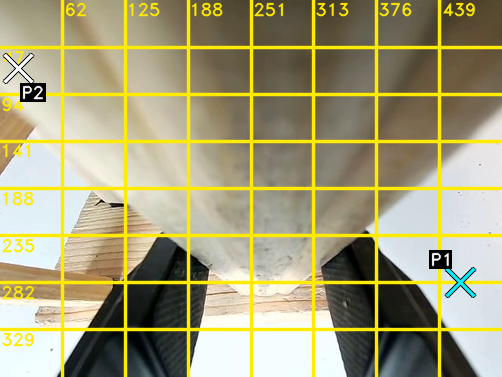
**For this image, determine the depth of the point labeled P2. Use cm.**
about 3.5 centimetres

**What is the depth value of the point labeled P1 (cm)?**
about 17.0 centimetres

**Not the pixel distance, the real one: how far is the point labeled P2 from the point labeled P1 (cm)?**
about 23.8 centimetres

